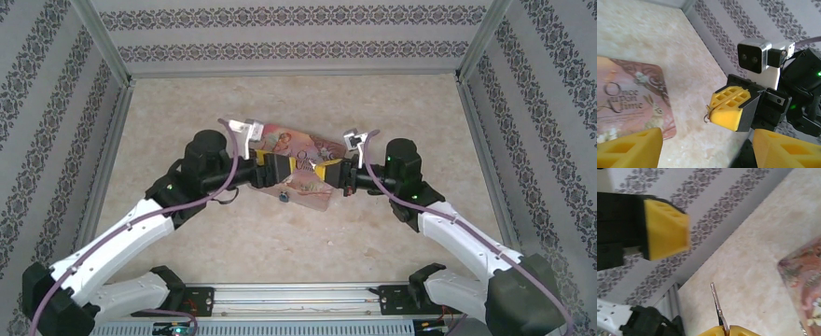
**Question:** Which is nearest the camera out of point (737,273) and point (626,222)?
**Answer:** Point (626,222).

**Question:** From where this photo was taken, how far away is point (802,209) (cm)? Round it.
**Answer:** 50 centimeters.

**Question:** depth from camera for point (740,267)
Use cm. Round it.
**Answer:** 54 centimeters.

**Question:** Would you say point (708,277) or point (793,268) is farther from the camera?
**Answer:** Point (708,277).

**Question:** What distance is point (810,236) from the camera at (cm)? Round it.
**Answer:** 42 centimeters.

